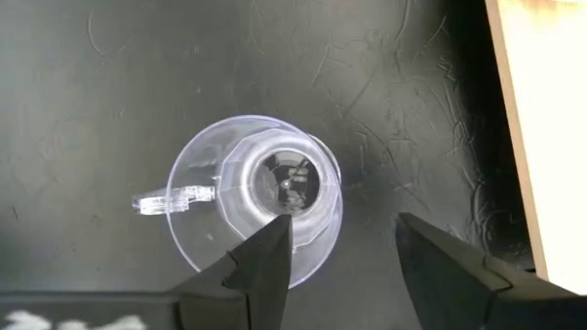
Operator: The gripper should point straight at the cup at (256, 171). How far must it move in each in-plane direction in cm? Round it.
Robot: Shift it 4 cm to the left and 1 cm up.
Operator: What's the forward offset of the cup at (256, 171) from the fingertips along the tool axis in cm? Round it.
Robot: 4 cm along the approach axis.
